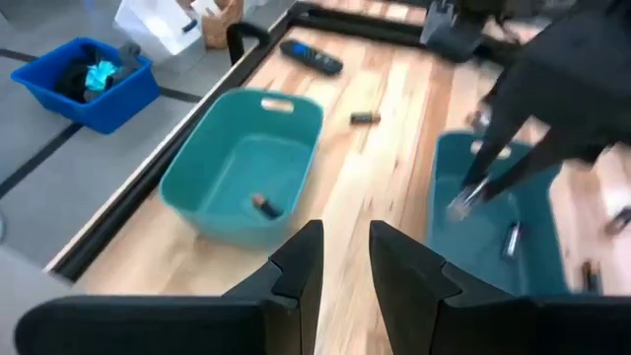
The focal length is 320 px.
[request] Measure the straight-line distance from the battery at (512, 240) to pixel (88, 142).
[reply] 201.3 centimetres
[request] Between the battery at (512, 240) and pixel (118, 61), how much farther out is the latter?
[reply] 150.0 centimetres
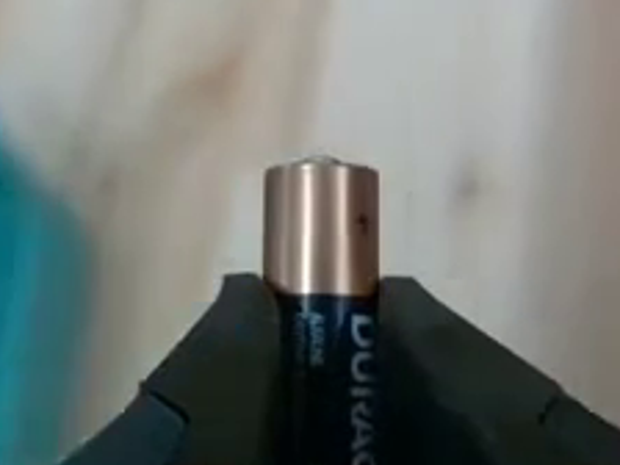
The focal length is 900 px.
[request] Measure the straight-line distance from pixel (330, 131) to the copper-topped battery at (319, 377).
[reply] 19.6 centimetres
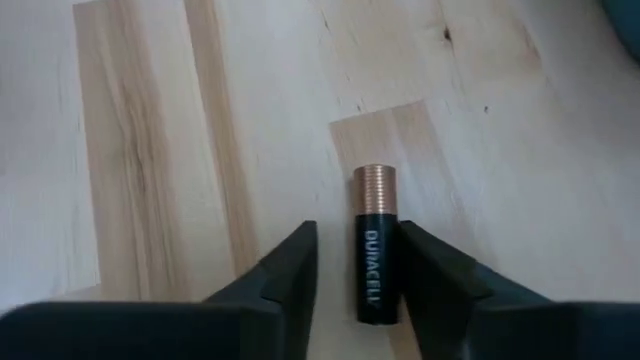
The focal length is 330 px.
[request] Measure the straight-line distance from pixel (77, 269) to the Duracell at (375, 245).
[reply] 8.7 centimetres
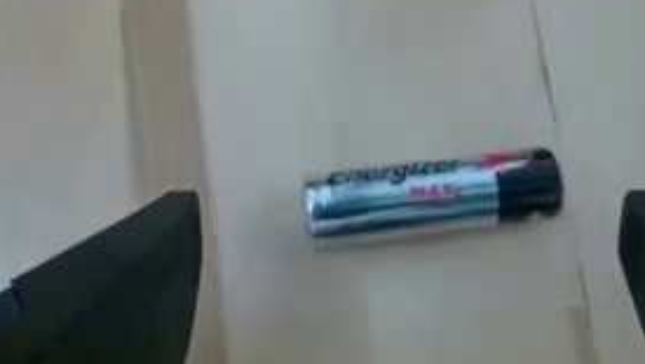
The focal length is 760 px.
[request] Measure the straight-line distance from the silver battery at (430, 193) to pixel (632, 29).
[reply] 6.5 centimetres
